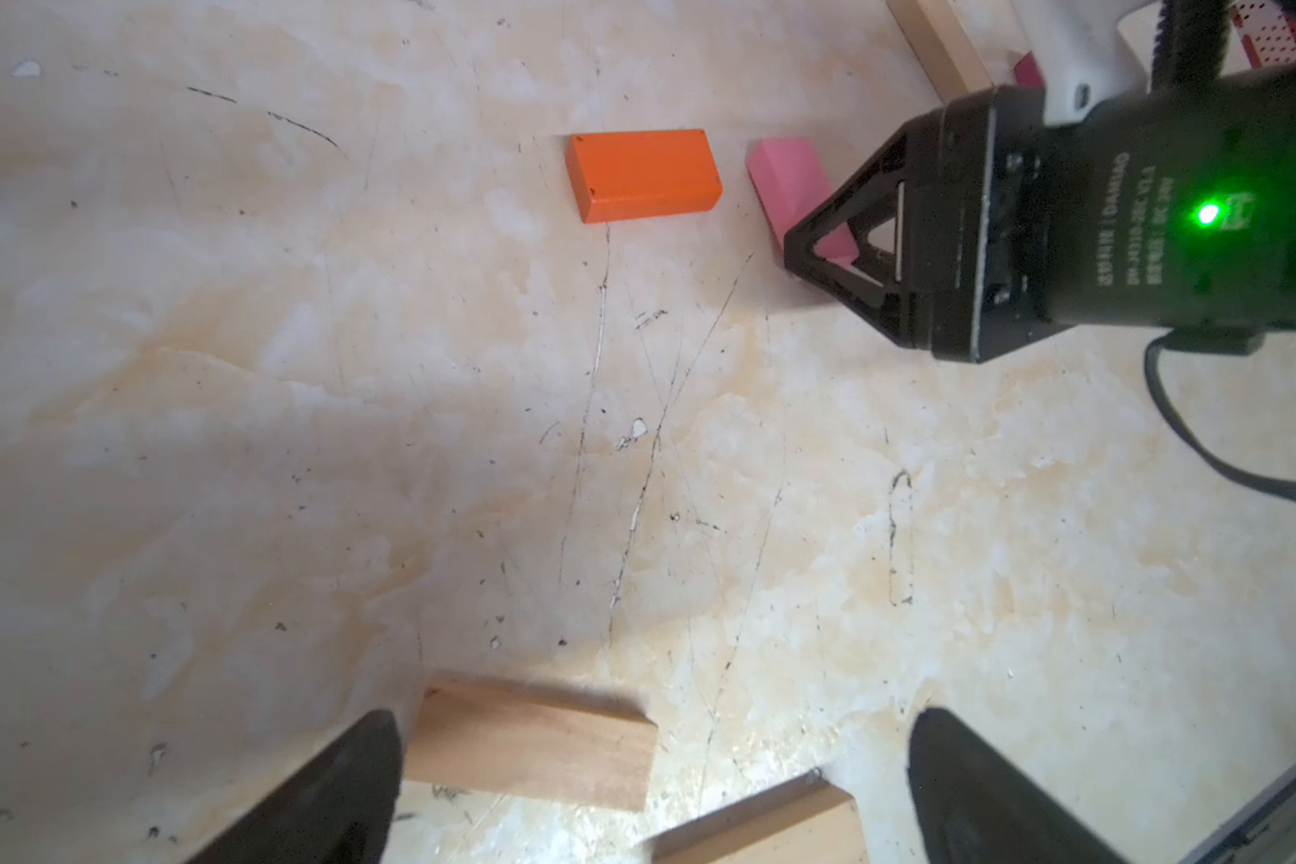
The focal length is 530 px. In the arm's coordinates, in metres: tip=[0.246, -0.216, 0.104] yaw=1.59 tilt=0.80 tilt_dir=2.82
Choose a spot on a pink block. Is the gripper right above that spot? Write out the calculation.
Pink block: pixel (788, 176)
Going straight down, the gripper lands at: (566, 674)
Offset right in the picture ~ 0.088 m
Offset up in the picture ~ 0.193 m
Picture right, in the arm's axes = (cos(yaw), sin(yaw)) = (cos(1.59), sin(1.59)) = (-0.019, 1.000)
Picture up, in the arm's axes = (-sin(yaw), cos(yaw)) = (-1.000, -0.019)
Move = offset right * picture right + offset up * picture up = 0.088 * (-0.019, 1.000) + 0.193 * (-1.000, -0.019) = (-0.195, 0.084) m
New position = tip + move = (0.246, -0.216) + (-0.195, 0.084) = (0.051, -0.132) m
Length of the move = sqrt((-0.195)**2 + 0.084**2) = 0.212 m
Lined up (within 0.02 m)? 0.212 >= 0.02, so no
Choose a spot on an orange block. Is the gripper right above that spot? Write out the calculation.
Orange block: pixel (637, 172)
Going straight down, the gripper lands at: (566, 674)
Offset right in the picture ~ 0.017 m
Offset up in the picture ~ 0.179 m
Picture right, in the arm's axes = (cos(yaw), sin(yaw)) = (cos(1.59), sin(1.59)) = (-0.019, 1.000)
Picture up, in the arm's axes = (-sin(yaw), cos(yaw)) = (-1.000, -0.019)
Move = offset right * picture right + offset up * picture up = 0.017 * (-0.019, 1.000) + 0.179 * (-1.000, -0.019) = (-0.179, 0.014) m
New position = tip + move = (0.246, -0.216) + (-0.179, 0.014) = (0.067, -0.202) m
Length of the move = sqrt((-0.179)**2 + 0.014**2) = 0.180 m
Lined up (within 0.02 m)? 0.180 >= 0.02, so no
